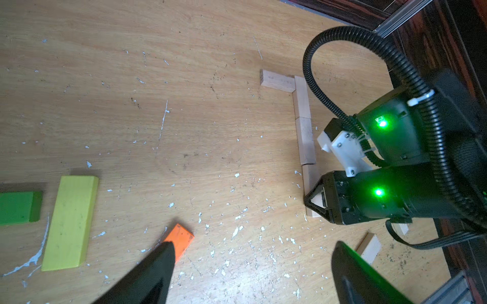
The orange plank at [180, 238] sits 159 mm from the gripper's fingertips.
